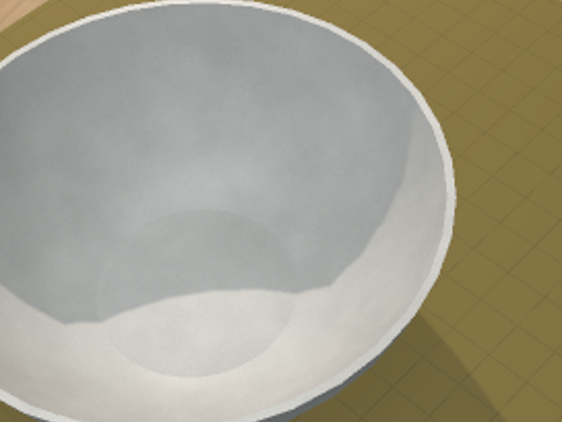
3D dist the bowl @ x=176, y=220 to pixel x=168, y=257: 19 mm
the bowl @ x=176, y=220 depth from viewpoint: 462 mm
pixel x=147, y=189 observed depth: 468 mm
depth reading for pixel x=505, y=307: 433 mm
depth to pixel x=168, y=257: 450 mm
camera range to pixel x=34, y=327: 418 mm
